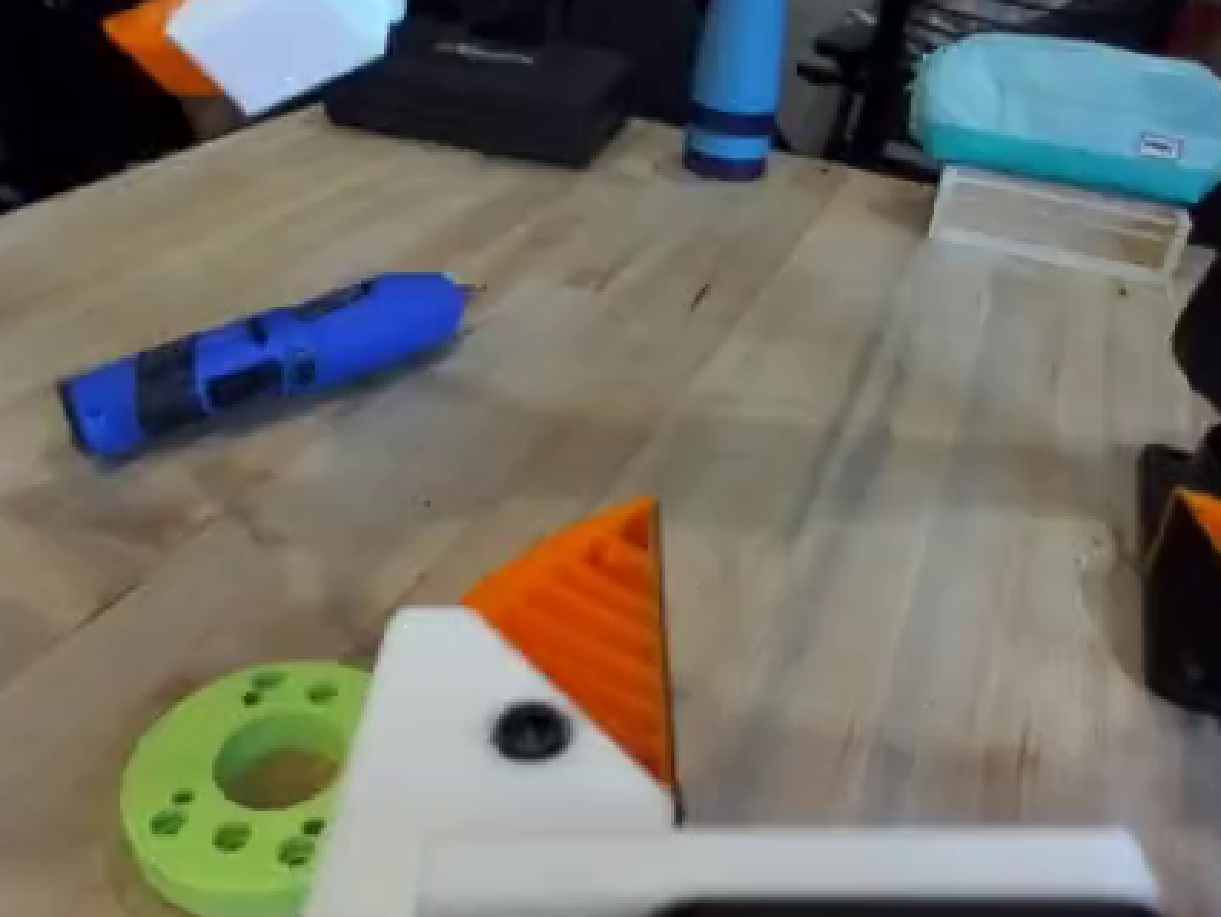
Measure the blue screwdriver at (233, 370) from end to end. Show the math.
Physical span ≈ 20.3 cm
Endpoints: (71, 425), (468, 292)
Span in the image = √((468 - 71)² + (425 - 292)²) = 419 px
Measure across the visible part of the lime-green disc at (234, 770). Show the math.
Physical span ≈ 8.3 cm
Endpoints: (195, 916), (262, 667)
Span in the image = √((262 - 195)² + (916 - 667)²) = 258 px
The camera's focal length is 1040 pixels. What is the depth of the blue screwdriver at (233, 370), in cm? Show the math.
Distance = focal length × physical span / span in the image = 1040 × 20.3 / 419 = 50.4 cm
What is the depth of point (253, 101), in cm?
30.3
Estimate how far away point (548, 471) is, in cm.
50.0
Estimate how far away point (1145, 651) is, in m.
0.44
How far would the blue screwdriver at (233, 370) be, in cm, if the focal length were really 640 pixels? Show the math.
Distance = focal length × physical span / span in the image = 640 × 20.3 / 419 = 31.0 cm
